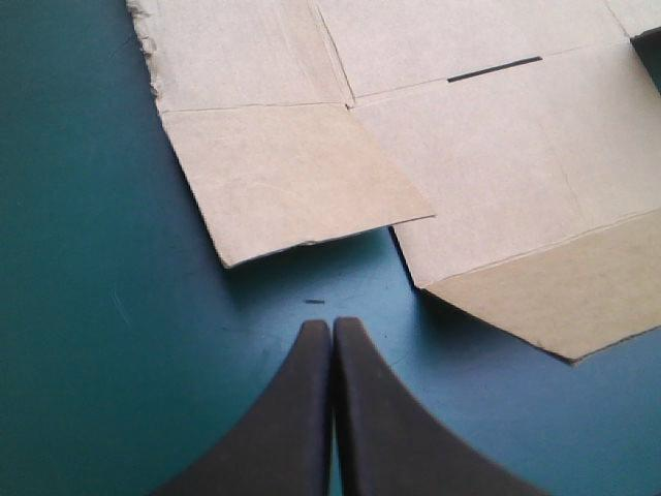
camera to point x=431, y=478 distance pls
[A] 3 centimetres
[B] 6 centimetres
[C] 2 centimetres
B
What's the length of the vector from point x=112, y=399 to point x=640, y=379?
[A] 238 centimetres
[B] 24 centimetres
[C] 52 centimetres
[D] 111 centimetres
B
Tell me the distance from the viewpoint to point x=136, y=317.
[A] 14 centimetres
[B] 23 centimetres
B
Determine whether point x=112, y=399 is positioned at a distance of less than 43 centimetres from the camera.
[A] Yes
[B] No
A
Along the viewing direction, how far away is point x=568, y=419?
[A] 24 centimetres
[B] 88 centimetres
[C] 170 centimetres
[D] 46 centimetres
A
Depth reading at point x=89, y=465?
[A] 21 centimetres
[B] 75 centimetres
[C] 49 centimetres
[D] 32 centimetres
A
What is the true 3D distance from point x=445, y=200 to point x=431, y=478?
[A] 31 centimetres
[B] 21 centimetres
B
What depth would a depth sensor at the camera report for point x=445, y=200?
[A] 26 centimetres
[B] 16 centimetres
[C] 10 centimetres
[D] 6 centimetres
A
